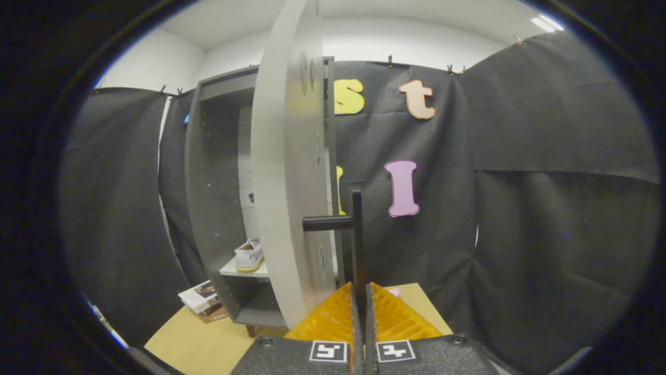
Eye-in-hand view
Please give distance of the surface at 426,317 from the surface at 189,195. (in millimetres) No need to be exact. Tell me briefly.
About 929 mm.
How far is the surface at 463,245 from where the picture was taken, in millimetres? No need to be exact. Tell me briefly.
Looks like 901 mm.
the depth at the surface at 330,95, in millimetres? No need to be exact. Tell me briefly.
430 mm from the camera.
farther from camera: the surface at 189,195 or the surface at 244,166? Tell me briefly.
Farther: the surface at 244,166
